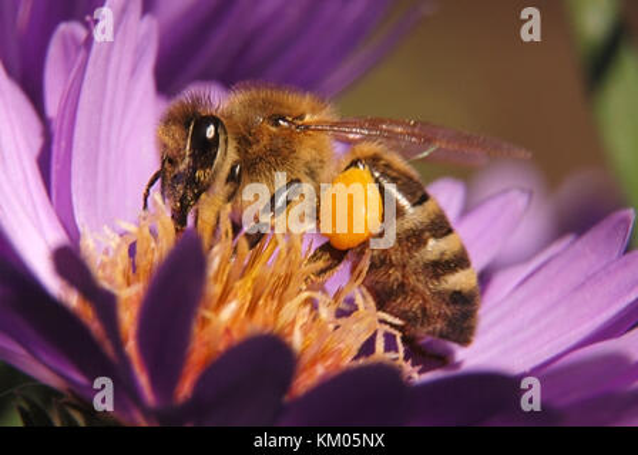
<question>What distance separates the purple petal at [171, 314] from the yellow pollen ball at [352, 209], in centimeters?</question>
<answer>about 1.1 centimeters</answer>
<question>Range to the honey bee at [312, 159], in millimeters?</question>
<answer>about 58 millimeters</answer>
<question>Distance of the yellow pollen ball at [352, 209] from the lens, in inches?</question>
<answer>about 2.3 inches</answer>
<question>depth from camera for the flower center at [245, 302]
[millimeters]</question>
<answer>about 60 millimeters</answer>
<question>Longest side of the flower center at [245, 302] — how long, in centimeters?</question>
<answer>about 1.3 centimeters</answer>
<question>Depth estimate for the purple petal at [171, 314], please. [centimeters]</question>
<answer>about 4.9 centimeters</answer>
